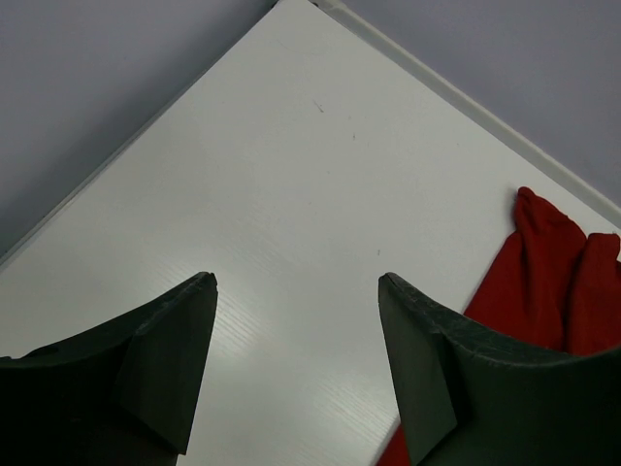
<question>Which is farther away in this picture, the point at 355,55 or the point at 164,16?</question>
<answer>The point at 355,55</answer>
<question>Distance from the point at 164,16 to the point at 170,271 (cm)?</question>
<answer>25.2 centimetres</answer>
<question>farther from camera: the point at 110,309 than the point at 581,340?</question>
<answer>No</answer>
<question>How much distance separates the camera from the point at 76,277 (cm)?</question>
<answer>34.2 centimetres</answer>
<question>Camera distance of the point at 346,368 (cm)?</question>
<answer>37.6 centimetres</answer>
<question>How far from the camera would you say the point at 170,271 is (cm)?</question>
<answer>36.3 centimetres</answer>
